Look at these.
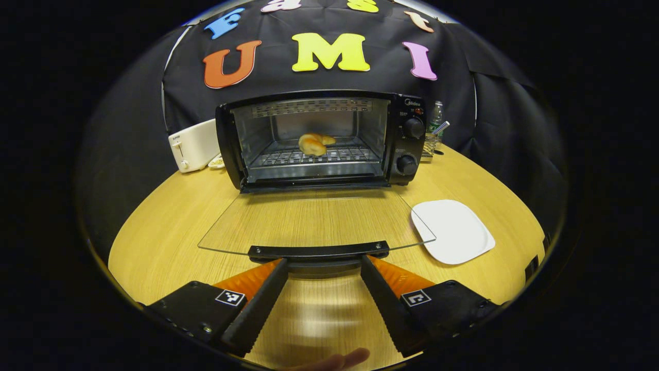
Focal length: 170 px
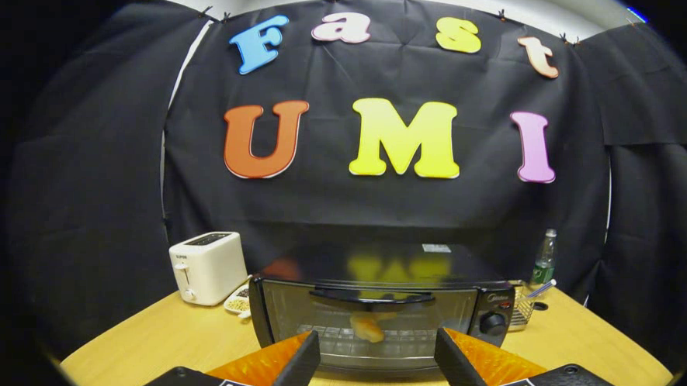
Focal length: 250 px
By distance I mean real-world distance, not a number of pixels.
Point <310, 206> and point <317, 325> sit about 47.7 centimetres from each other.
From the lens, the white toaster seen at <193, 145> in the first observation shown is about 33.7 centimetres away.
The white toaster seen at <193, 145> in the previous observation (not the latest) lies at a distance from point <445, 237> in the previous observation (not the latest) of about 60.4 centimetres.
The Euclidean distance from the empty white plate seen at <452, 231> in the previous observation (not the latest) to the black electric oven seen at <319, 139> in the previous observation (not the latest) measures 28.7 centimetres.
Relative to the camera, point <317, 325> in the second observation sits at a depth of 24.2 centimetres.
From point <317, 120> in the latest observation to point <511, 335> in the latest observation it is 77.7 centimetres.
